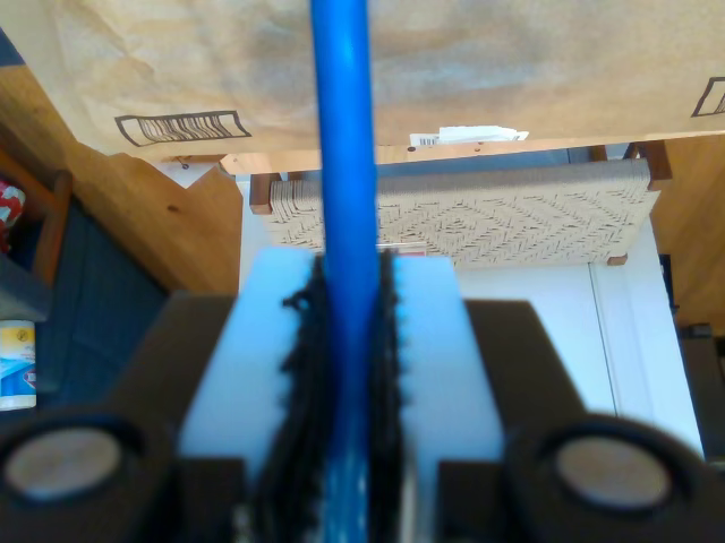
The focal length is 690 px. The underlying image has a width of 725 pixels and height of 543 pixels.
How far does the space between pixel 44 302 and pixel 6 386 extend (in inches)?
9.51

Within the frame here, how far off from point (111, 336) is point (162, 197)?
48.2 centimetres

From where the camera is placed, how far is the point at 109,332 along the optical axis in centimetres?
224.6

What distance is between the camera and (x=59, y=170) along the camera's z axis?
206.9 cm

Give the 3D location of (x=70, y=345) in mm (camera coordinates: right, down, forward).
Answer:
(-869, 223, 2015)

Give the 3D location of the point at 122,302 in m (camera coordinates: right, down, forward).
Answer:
(-0.848, 0.116, 2.374)

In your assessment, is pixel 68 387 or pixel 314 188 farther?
pixel 68 387

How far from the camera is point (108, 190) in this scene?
7.118 ft

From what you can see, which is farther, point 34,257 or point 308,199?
point 34,257

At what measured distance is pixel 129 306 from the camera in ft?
7.926

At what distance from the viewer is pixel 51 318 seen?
1.946 metres

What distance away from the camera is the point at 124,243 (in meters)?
2.474

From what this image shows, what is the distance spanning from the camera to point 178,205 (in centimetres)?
225.4

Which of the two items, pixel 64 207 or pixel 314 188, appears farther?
pixel 64 207

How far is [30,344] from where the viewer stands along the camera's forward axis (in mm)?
1837

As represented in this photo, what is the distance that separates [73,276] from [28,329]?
0.941 feet

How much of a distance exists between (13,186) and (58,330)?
1.371ft
